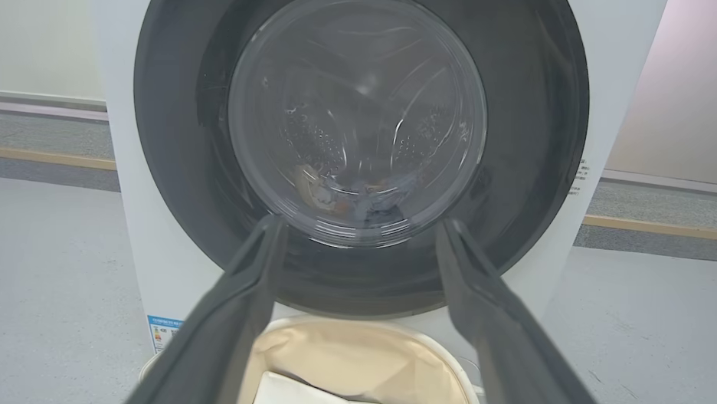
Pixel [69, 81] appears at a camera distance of 1352 millimetres.
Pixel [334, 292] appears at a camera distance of 503 millimetres.
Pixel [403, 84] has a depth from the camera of 425 millimetres.
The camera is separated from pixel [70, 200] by 1221 millimetres.
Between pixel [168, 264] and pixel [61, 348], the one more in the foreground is pixel [168, 264].
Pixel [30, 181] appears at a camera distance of 1314 millimetres.
